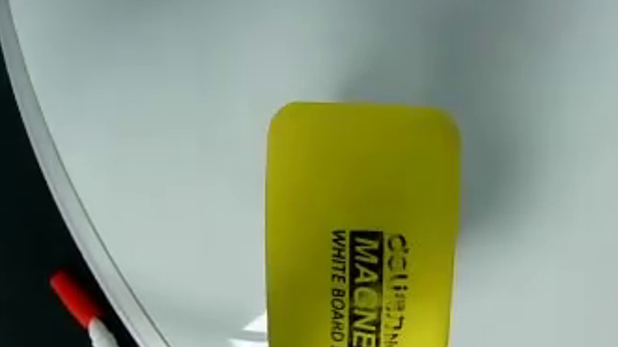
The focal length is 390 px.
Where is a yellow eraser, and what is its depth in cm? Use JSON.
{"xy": [365, 176], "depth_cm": 9.0}
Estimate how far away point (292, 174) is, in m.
0.09
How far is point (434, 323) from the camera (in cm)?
8.9
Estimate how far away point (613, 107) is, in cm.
18.3
